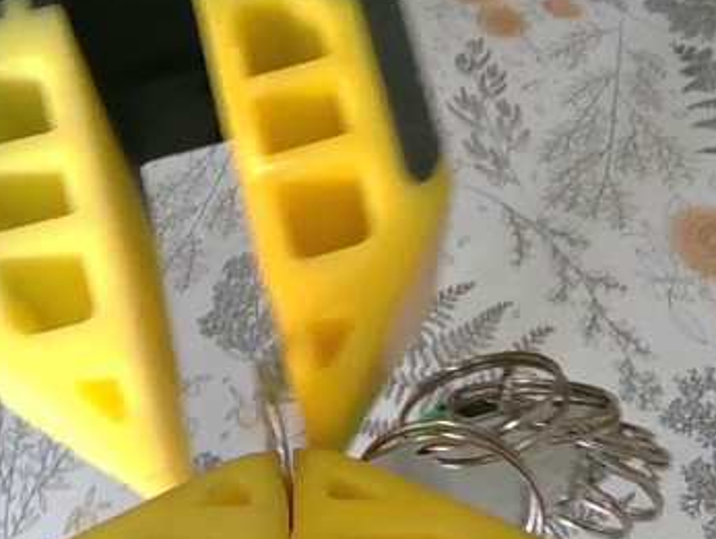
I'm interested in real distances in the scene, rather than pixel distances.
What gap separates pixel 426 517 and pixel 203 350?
0.276m

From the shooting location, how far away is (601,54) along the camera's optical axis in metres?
0.453

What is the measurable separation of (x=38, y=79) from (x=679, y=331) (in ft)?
1.024

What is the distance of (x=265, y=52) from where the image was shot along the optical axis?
10.9 cm

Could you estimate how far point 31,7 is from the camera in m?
0.101

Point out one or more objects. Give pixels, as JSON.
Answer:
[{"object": "keyring", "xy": [273, 418]}]

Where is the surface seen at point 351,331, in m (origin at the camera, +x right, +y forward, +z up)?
(-0.001, 0.099, -0.007)

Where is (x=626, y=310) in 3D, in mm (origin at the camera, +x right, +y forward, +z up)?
(113, 359, -17)

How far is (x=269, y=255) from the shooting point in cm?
9.8

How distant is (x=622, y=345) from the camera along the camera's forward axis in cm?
34.9

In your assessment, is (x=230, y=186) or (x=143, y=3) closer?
(x=143, y=3)

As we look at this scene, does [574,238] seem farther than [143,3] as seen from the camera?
Yes

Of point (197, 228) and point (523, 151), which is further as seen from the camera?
point (523, 151)

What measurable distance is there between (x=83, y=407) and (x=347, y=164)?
4.3cm

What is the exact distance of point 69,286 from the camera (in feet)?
0.326

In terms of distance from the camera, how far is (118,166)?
0.368ft

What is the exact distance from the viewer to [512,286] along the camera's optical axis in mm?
365

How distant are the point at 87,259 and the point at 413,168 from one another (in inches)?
1.64
